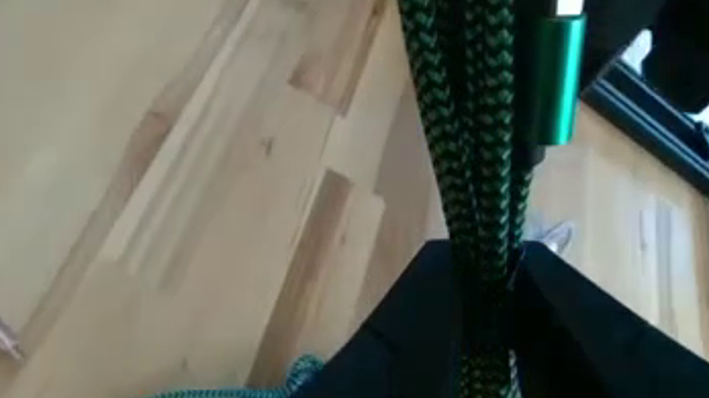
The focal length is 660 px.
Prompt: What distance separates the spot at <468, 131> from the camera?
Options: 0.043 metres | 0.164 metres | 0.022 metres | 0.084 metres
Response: 0.084 metres

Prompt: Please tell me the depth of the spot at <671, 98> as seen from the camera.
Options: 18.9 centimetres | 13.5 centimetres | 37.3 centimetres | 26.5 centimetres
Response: 18.9 centimetres

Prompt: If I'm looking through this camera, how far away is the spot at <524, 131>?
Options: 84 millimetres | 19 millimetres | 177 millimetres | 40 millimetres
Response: 84 millimetres

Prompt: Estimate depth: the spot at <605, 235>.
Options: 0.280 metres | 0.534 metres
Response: 0.534 metres

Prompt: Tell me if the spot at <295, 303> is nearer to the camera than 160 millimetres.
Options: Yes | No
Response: No

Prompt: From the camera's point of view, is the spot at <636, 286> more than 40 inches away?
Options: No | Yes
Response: No

